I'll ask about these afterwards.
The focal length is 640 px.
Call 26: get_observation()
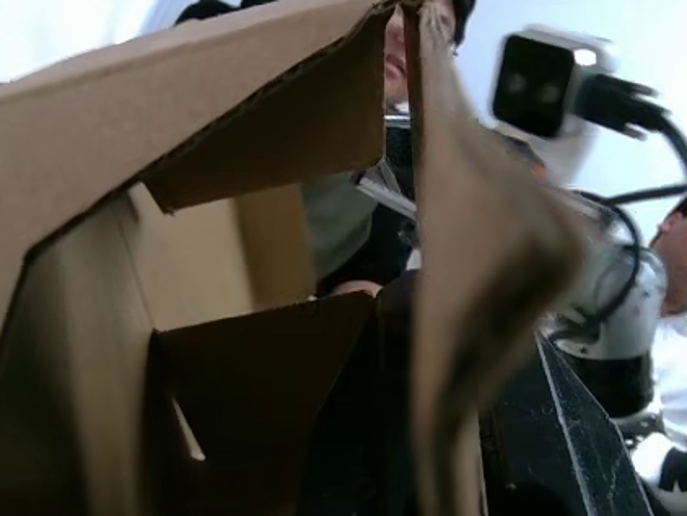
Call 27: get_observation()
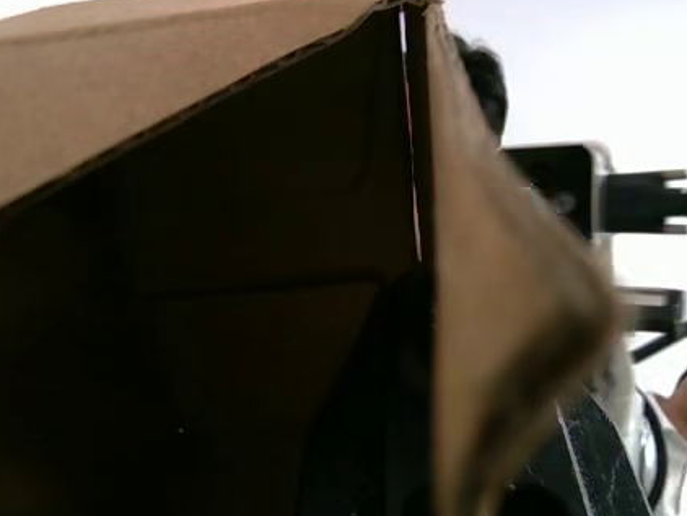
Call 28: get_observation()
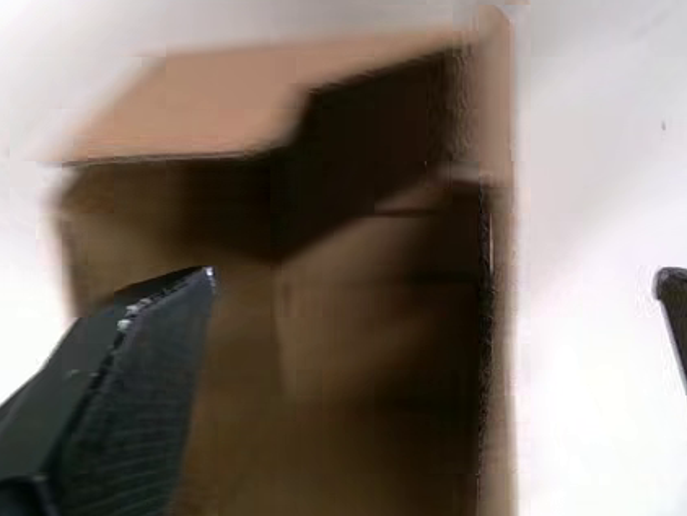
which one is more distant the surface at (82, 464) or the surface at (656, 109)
The surface at (656, 109)

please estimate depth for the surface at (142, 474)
Roughly 7.3 cm

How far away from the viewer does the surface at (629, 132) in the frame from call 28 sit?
Roughly 18.0 cm

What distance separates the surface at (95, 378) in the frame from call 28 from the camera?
Roughly 6.6 cm

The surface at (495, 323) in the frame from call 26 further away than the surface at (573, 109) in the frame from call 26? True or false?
False

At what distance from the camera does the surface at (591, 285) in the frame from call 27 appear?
Roughly 5.2 cm

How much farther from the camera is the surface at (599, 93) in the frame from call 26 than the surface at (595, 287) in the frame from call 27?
21.2 cm

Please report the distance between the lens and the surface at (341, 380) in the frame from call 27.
Roughly 7.3 cm

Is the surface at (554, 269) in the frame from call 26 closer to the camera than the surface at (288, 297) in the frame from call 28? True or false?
True

